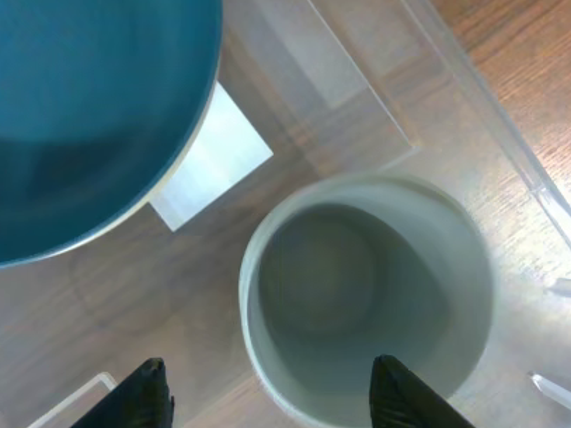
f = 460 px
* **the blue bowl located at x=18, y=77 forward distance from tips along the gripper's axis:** 17 cm
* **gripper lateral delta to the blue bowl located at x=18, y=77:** 13 cm to the left
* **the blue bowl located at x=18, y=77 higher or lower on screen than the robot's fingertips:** higher
